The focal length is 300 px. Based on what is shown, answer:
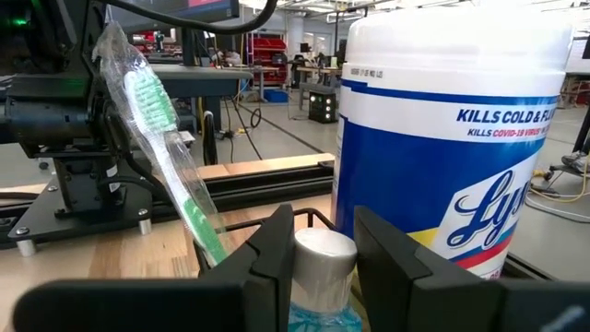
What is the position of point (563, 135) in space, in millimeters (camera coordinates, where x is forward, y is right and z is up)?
(3957, 3609, 425)

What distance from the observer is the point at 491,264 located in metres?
0.156

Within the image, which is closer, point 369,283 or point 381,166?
point 369,283

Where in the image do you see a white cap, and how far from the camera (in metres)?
(323, 255), 0.090 metres

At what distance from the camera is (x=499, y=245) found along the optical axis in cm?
15.3

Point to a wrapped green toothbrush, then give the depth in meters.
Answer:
(167,138), 0.113 meters

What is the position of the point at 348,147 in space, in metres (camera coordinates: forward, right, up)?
(0.167, 0.030, 0.011)

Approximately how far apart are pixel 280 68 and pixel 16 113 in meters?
5.584

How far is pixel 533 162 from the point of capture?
0.143 m

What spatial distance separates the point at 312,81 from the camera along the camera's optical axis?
5.701 metres

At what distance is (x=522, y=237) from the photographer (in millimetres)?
1994

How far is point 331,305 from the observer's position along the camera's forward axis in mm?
92

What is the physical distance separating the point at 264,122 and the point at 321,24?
2.336 metres

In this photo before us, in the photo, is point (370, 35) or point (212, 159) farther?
point (212, 159)

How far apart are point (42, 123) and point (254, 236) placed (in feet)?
0.981

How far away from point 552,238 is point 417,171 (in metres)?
2.542

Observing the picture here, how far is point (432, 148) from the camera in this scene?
5.29 inches

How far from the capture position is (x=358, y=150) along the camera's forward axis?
0.158m

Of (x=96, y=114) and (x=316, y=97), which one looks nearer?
(x=96, y=114)
